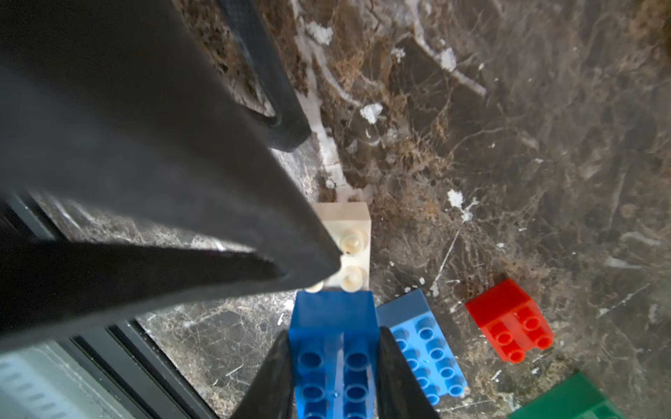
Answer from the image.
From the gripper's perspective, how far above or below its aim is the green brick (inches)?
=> 3.9 down
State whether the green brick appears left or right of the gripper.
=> right
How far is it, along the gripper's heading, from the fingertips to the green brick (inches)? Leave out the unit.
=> 1.2
